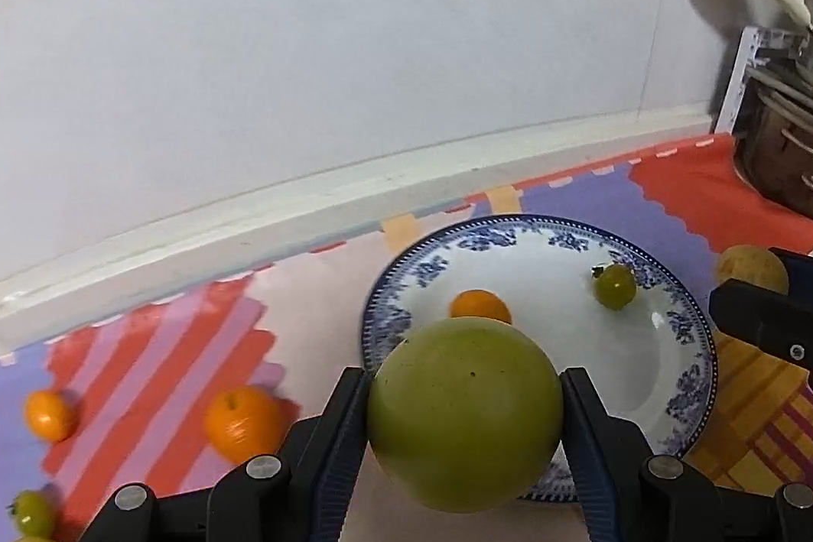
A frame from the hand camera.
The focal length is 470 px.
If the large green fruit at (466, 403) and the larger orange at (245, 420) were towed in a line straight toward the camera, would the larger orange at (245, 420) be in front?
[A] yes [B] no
[B]
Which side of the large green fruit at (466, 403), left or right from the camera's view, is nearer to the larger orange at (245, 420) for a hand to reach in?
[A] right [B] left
[B]
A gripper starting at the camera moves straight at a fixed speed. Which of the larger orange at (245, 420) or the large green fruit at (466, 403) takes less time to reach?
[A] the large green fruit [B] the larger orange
[A]
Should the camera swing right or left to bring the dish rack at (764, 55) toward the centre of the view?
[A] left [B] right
[B]
